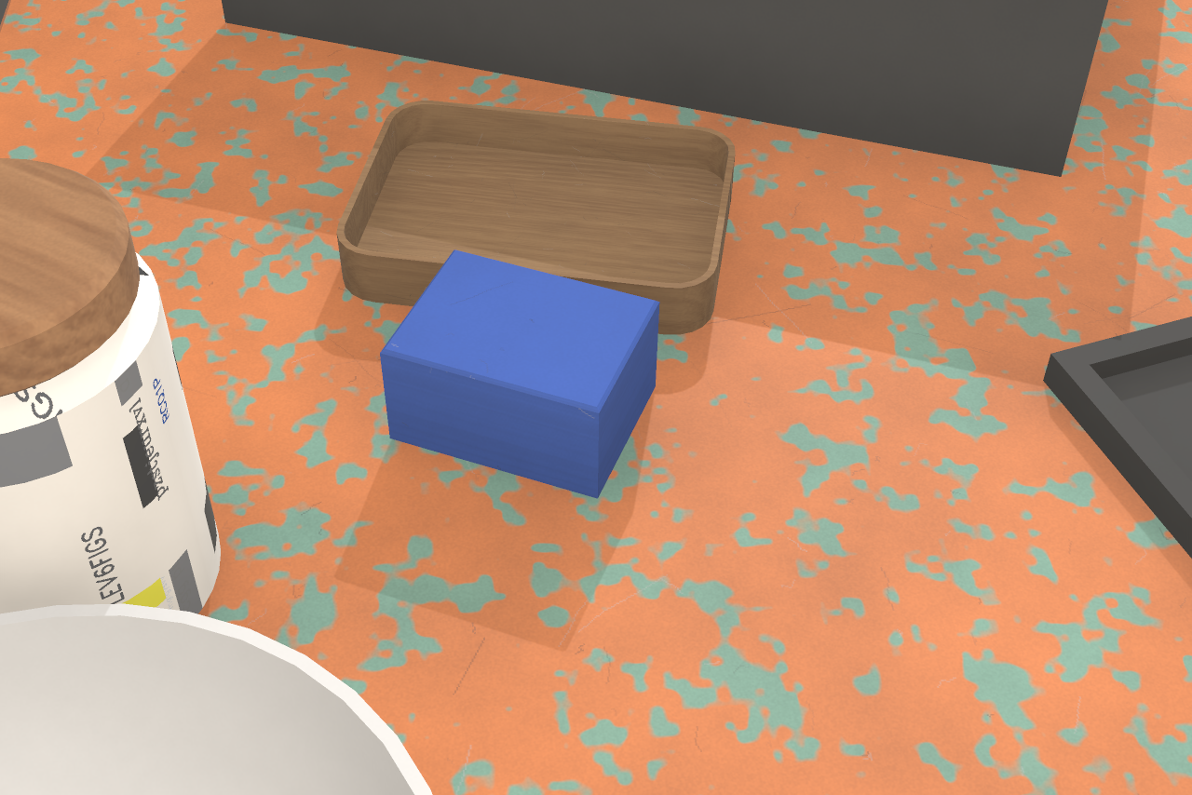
Operator: am i right that the spot at pixel column 210, row 754 is further from camera than the block located at column 521, row 371
(A) Yes (B) No
Robot: B
Operator: Do you think the spot at pixel column 225, row 520 or the tray located at column 542, row 204 is closer to the camera?
(A) the spot at pixel column 225, row 520 (B) the tray located at column 542, row 204
Robot: A
Operator: Between the spot at pixel column 199, row 599 and the spot at pixel column 433, row 41, what's closest to the camera?
(A) the spot at pixel column 433, row 41 (B) the spot at pixel column 199, row 599
Robot: B
Operator: hey which is further back, the spot at pixel column 970, row 592 or the spot at pixel column 14, row 730
(A) the spot at pixel column 14, row 730 (B) the spot at pixel column 970, row 592
Robot: B
Operator: Less than 20 cm from the camera: is that where the spot at pixel column 81, row 324 is?
(A) Yes (B) No
Robot: B
Operator: Measure the tray located at column 542, row 204 to the block located at column 521, row 371, straight line.
(A) 11.2 cm (B) 26.6 cm (C) 17.3 cm
Robot: A
Operator: Let me check the distance from the spot at pixel column 199, row 599 to the spot at pixel column 225, row 520.
(A) 6.1 cm (B) 1.9 cm (C) 3.4 cm
Robot: C
